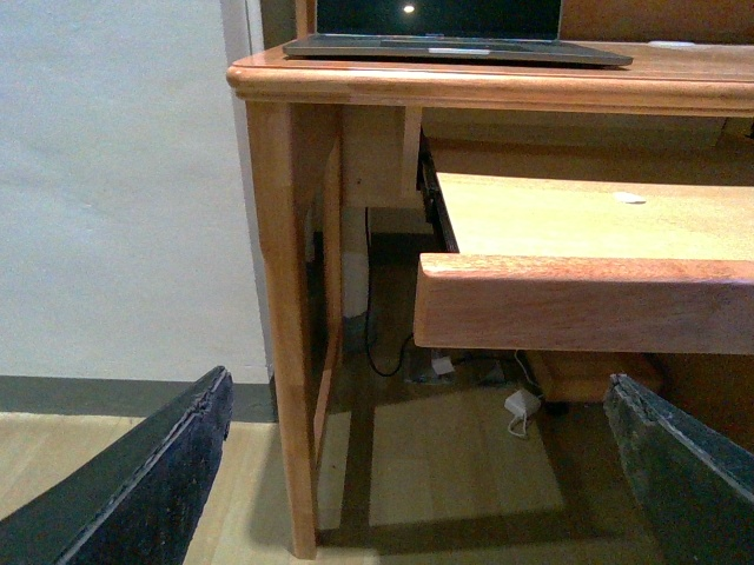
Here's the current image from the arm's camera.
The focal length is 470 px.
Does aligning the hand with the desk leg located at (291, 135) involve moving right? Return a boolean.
false

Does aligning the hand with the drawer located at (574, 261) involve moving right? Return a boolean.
true

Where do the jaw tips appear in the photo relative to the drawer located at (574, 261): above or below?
below

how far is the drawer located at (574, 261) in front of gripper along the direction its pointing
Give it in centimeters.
12.5 centimeters

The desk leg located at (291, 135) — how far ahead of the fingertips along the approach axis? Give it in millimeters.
330 millimeters

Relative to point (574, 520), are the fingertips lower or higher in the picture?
higher

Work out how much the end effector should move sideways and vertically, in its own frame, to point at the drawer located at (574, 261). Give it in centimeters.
8.7 centimeters right, 3.2 centimeters down

